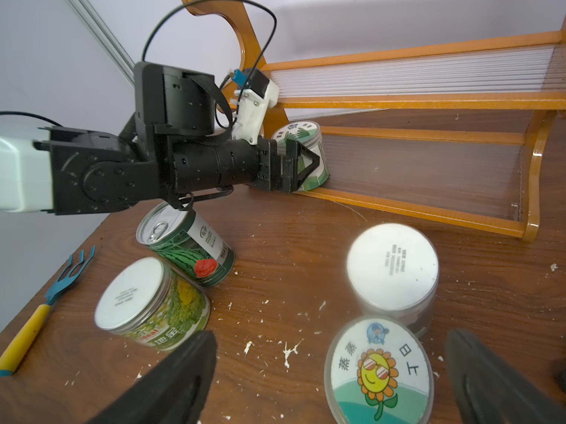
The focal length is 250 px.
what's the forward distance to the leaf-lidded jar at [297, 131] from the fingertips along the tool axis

36.5cm.

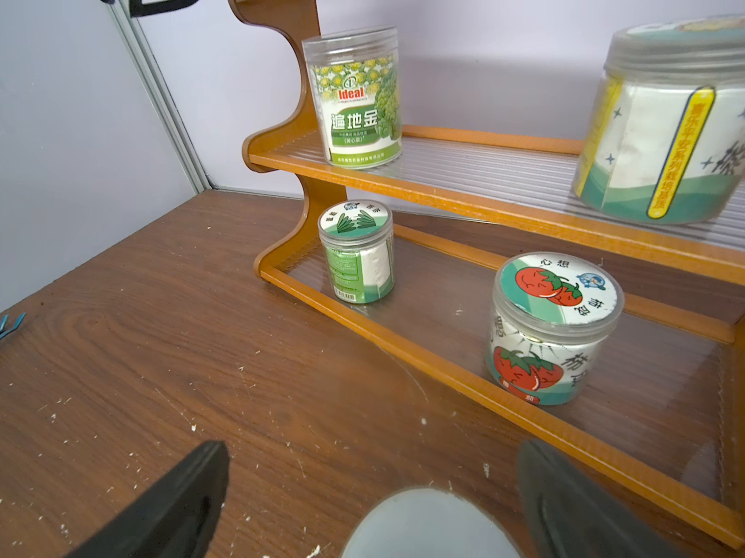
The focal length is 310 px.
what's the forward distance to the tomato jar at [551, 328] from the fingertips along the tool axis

11.4cm.

